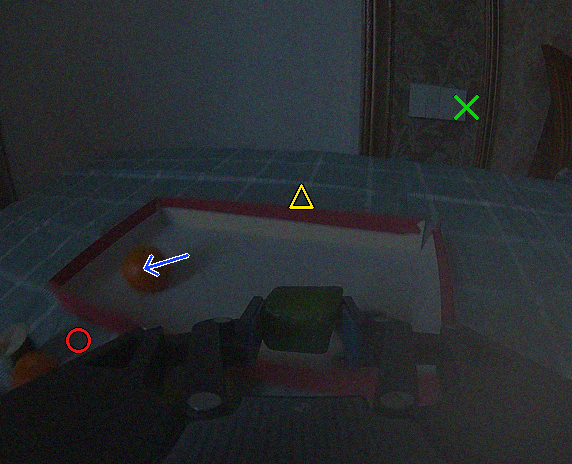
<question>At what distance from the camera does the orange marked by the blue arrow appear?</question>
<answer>From the viewpoint of this photo, the orange marked by the blue arrow is 25.4 centimetres away.</answer>
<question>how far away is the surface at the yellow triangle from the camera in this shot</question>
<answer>The image puts the surface at the yellow triangle at a depth of 44.4 centimetres.</answer>
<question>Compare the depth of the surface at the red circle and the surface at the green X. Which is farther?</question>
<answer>Checking the surface at the red circle against the surface at the green X, the farther from the camera turns out to be the surface at the green X.</answer>
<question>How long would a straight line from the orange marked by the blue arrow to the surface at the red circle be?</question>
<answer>The segment joining the orange marked by the blue arrow and the surface at the red circle has a length of 8.6 centimetres.</answer>
